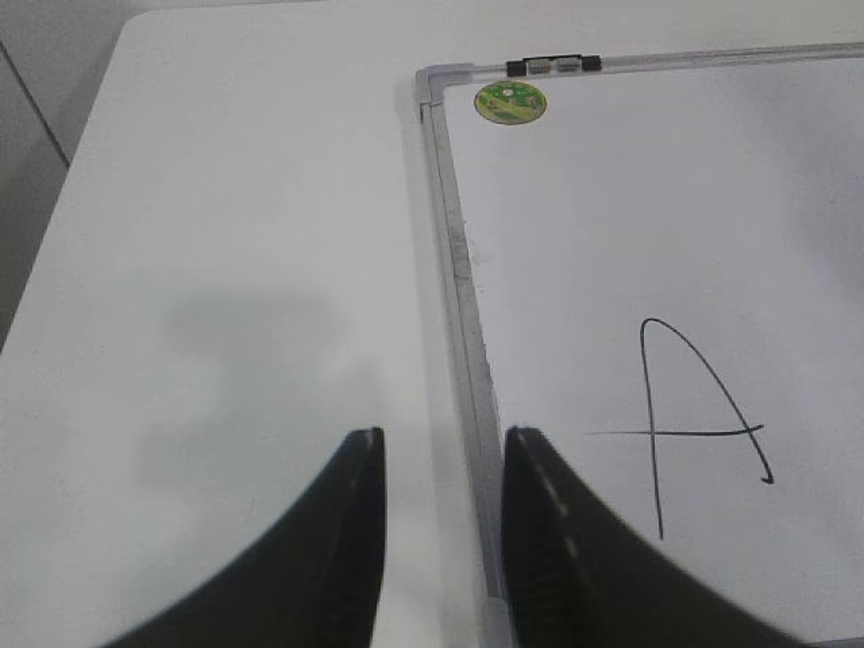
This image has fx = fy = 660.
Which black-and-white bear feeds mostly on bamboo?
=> The giant panda
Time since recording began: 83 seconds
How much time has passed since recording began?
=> 83 seconds
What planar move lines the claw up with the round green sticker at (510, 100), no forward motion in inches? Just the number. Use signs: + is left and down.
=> [-2.2, -1.3]
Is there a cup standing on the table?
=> No, there is no cup on the table.
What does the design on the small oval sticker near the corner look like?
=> Green with small pale markings
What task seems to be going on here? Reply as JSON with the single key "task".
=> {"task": "writing on or wiping a whiteboard"}
